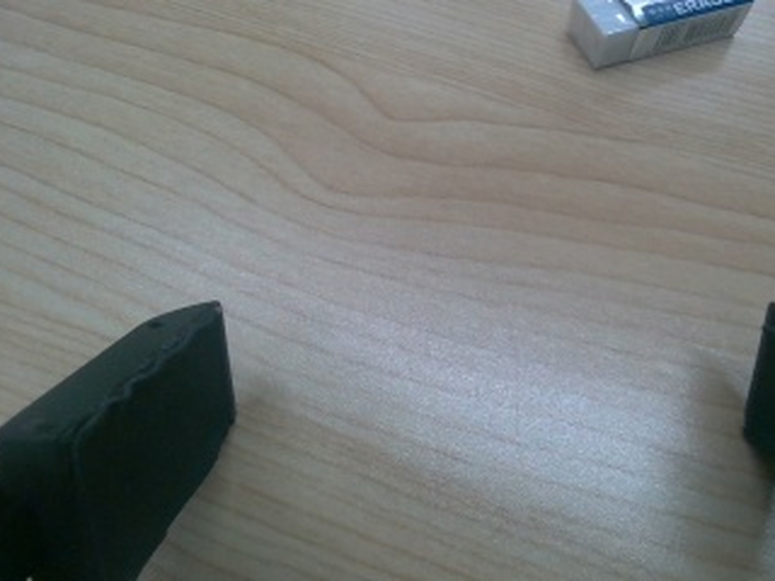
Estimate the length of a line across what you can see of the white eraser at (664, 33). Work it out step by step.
Physical span: about 4.3 cm
Edges: (570, 33), (730, 33)
Span in pixels = 730 - 570 = 160 px
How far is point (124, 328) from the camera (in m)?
0.104
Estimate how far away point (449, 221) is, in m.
0.115
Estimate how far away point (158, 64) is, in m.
0.138
